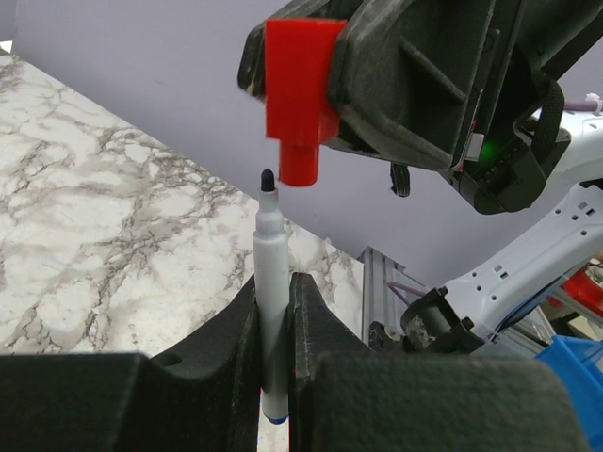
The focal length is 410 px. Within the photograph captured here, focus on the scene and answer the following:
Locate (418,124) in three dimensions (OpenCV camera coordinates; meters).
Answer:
(0.039, -0.034, 0.138)

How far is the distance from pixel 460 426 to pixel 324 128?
65 mm

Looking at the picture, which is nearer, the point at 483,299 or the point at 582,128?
the point at 582,128

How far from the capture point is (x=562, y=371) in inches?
25.79

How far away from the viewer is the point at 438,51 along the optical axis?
5.37 inches

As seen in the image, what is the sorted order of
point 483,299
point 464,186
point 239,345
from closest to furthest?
point 239,345 → point 464,186 → point 483,299

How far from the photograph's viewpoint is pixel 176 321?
440mm

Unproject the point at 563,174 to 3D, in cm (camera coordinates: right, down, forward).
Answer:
(19.6, -3.8, 30.3)

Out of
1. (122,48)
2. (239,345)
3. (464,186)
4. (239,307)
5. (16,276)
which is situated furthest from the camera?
(122,48)

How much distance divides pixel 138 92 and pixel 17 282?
0.453 m

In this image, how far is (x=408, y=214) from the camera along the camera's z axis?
0.758m

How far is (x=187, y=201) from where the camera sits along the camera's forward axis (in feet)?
2.039

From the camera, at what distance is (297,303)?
0.108 meters

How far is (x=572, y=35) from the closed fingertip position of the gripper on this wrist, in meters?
0.199

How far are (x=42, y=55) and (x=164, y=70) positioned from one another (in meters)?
0.222

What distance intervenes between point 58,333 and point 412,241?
1.993ft

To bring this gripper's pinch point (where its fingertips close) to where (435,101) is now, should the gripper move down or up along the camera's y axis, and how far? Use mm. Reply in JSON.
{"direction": "up", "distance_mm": 62}

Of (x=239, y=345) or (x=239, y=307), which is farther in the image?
(x=239, y=307)

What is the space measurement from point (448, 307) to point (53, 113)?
620mm

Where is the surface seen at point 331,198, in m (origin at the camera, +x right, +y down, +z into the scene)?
(0.055, -0.052, 0.764)

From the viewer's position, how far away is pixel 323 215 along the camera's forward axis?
2.573 feet

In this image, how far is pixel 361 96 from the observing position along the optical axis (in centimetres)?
8.5

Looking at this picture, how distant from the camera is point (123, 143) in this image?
0.648m

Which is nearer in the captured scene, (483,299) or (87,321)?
(87,321)

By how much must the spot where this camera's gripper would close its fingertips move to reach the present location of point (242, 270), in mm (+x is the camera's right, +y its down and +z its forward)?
(-73, 41, 414)

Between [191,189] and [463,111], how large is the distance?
56.4 cm

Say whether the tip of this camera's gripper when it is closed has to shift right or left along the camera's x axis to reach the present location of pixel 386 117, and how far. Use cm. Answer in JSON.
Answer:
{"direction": "right", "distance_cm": 2.9}
